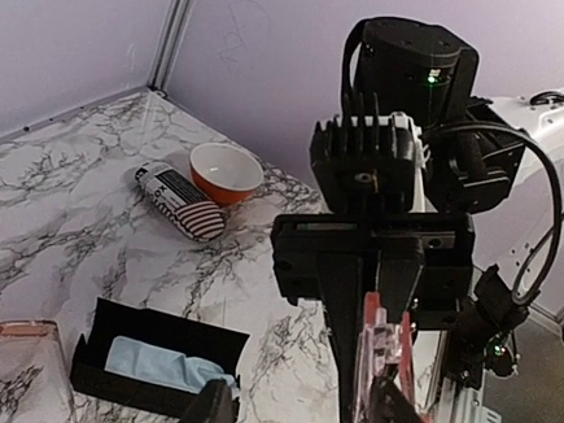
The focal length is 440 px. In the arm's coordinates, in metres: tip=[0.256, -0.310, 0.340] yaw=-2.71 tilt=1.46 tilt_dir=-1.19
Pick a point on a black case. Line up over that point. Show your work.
Black case: at (219, 345)
Going straight down, the gripper lands: below the image
Offset right in the image: about 0.032 m
Offset up in the image: about 0.214 m
Image right, in the arm's axes = (cos(yaw), sin(yaw)) = (cos(-2.71), sin(-2.71)) = (-0.908, -0.418)
Image up, in the arm's axes = (-sin(yaw), cos(yaw)) = (0.418, -0.908)
Move = offset right * image right + offset up * image up = 0.032 * (-0.908, -0.418) + 0.214 * (0.418, -0.908) = (0.060, -0.208) m
Goal = tip + move = (0.256, -0.310) + (0.060, -0.208) = (0.316, -0.518) m
Length of the move = sqrt(0.060^2 + (-0.208)^2) = 0.216 m
Lined up already (within 0.02 m)? 0.216 >= 0.02, so no
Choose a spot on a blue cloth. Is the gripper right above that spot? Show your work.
Blue cloth: at (139, 361)
Going straight down, the gripper lands: below the image
Offset right in the image: about -0.044 m
Offset up in the image: about 0.185 m
Image right, in the arm's axes = (cos(yaw), sin(yaw)) = (cos(-2.71), sin(-2.71)) = (-0.908, -0.418)
Image up, in the arm's axes = (-sin(yaw), cos(yaw)) = (0.418, -0.908)
Move = offset right * image right + offset up * image up = -0.044 * (-0.908, -0.418) + 0.185 * (0.418, -0.908) = (0.117, -0.150) m
Goal = tip + move = (0.256, -0.310) + (0.117, -0.150) = (0.373, -0.460) m
Length of the move = sqrt(0.117^2 + (-0.150)^2) = 0.190 m
Lined up (within 0.02 m)? 0.190 >= 0.02, so no
